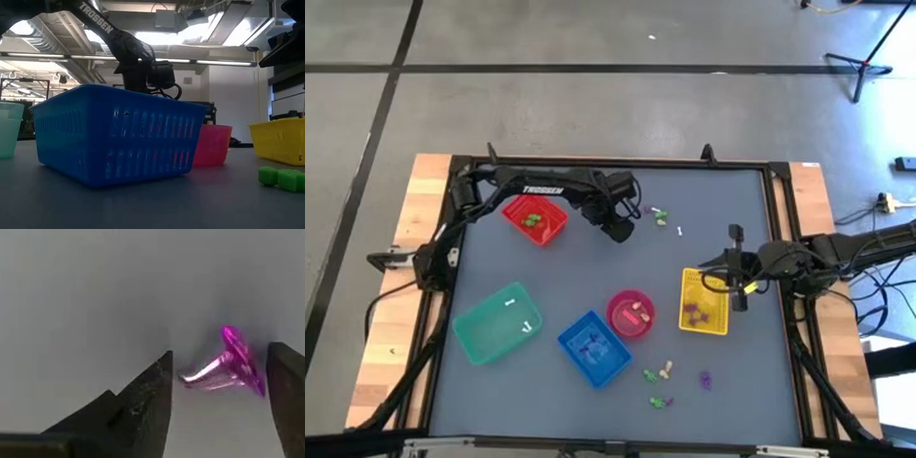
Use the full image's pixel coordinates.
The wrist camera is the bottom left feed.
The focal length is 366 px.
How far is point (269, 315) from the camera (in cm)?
10.0
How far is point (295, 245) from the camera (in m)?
0.10
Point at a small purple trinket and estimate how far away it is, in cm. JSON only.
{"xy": [226, 368], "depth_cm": 10.2}
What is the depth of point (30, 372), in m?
0.10
